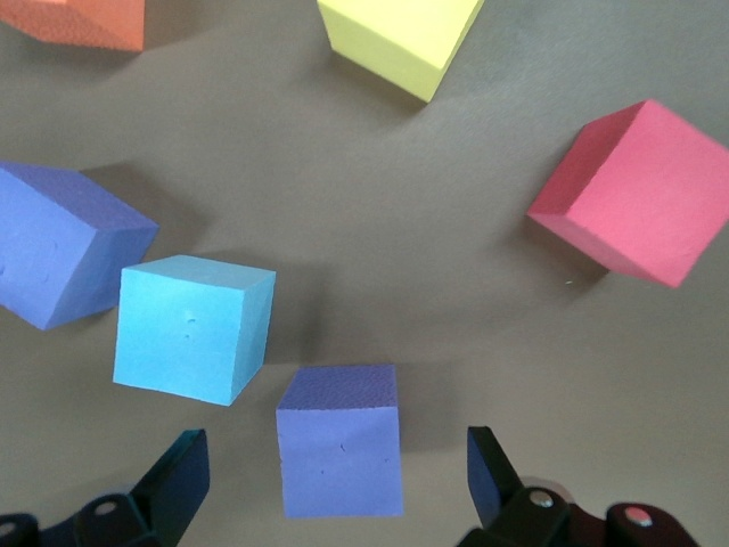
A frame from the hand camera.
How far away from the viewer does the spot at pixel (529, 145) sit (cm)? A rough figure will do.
About 25 cm.

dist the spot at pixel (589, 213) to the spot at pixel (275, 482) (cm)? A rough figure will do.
About 24 cm.

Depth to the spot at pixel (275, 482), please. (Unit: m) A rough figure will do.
About 0.29 m.

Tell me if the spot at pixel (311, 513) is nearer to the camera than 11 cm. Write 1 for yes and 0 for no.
0

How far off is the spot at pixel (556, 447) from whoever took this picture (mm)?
About 273 mm.

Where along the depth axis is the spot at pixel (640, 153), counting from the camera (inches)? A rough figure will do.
About 7 in.

